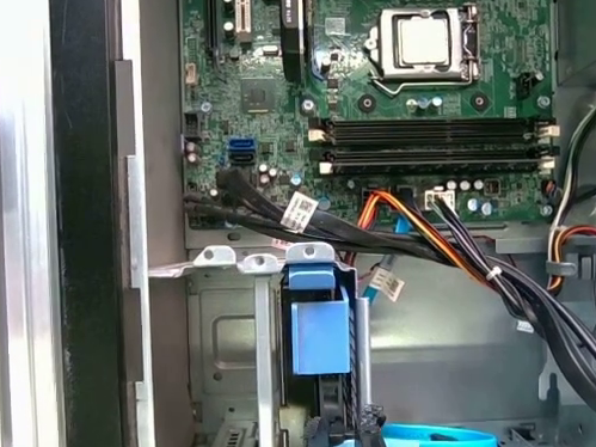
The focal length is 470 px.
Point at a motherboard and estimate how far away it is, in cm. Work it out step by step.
Location: (342, 80)
Endpoints: (183, 93), (552, 93)
Span in the image = 552 - 183 = 369 px
True span ≈ 24.5 cm
Distance from the camera = focal length * true span / span in the image = 470 * 24.5 / 369 = 31.2 cm
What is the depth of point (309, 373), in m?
0.172
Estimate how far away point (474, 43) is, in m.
0.311
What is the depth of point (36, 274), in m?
0.324
